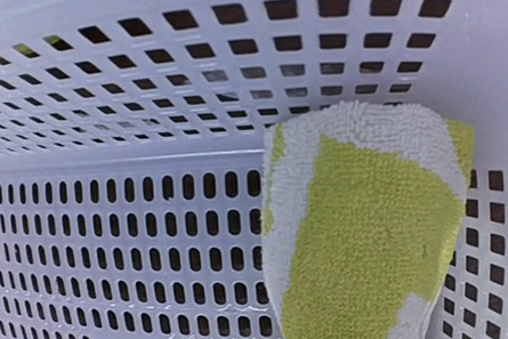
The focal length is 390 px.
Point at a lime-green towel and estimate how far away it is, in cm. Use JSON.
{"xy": [368, 179], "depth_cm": 9.8}
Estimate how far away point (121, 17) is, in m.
0.068
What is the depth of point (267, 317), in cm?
16.6
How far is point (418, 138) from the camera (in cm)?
9.9
